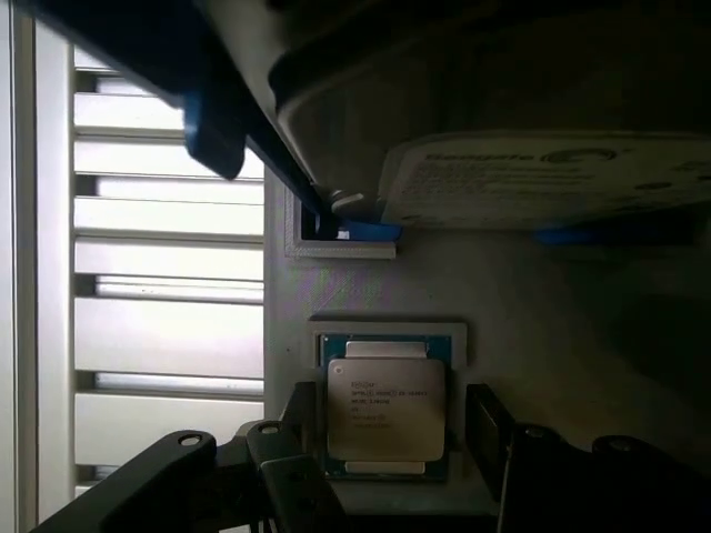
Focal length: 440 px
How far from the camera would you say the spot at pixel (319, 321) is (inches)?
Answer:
Around 6.2 in.
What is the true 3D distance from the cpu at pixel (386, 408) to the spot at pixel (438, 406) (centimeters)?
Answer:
Around 1.9 cm.
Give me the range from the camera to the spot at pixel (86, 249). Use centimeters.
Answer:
Around 17.4 cm.
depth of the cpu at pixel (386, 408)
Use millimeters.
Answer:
Around 155 mm.
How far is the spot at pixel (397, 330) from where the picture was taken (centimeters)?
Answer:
Around 15.7 cm.
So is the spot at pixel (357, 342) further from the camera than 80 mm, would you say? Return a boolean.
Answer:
True
